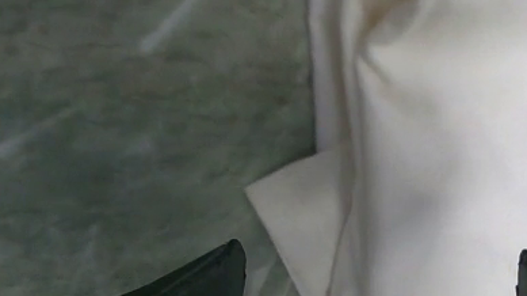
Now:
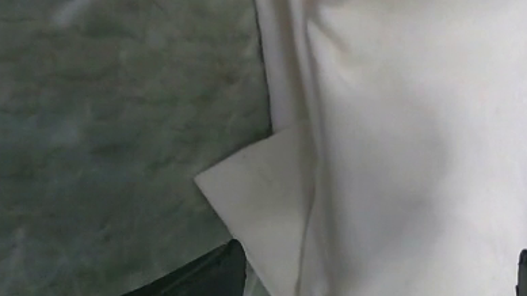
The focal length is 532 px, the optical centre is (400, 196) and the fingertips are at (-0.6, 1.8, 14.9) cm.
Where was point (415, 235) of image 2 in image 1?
[438, 250]
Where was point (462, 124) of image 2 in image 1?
[488, 150]
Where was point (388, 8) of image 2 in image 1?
[428, 49]
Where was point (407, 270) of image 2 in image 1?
[428, 282]
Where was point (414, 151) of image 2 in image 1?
[442, 173]
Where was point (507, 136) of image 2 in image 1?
out of view
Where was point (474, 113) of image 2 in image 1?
[500, 140]
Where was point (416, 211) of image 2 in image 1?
[440, 227]
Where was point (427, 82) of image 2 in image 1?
[458, 111]
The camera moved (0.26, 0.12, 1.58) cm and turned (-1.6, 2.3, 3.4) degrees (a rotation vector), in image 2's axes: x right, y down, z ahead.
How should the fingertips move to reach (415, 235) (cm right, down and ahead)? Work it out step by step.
In image 1: (438, 250)
Lens distortion: small
With the camera's turn undone = (438, 250) rotated by (1.6, -2.3, -3.4) degrees = (419, 233)
Parallax in x = 419 - 415 = 4 px, too small to triangulate
Depth ≈ 18.0 cm
Right of the camera = (x - centre x) * depth / focal length = (415 - 400) * 18.0 / 532 = 0.5 cm
Down from the camera = (y - centre y) * depth / focal length = (235 - 196) * 18.0 / 532 = 1.3 cm
From the fingertips = (right, down, depth) - fingertips = (0.5, 1.3, 18.0) - (-0.6, 1.8, 14.9) = (1.1, -0.5, 3.1) cm
If I closed now, would that point be between the fingertips? no
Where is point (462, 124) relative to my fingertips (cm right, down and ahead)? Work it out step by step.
In image 1: (488, 150)
Lens distortion: small
With the camera's turn undone = (488, 150) rotated by (1.6, -2.3, -3.4) degrees = (463, 131)
Parallax in y = 131 - 124 = 7 px, too small to triangulate
Depth ≈ 18.2 cm
Right of the camera = (x - centre x) * depth / focal length = (462 - 400) * 18.2 / 532 = 2.1 cm
Down from the camera = (y - centre y) * depth / focal length = (124 - 196) * 18.2 / 532 = -2.5 cm
From the fingertips = (right, down, depth) - fingertips = (2.1, -2.5, 18.2) - (-0.6, 1.8, 14.9) = (2.7, -4.3, 3.3) cm
If I closed now, would that point be between the fingertips? no
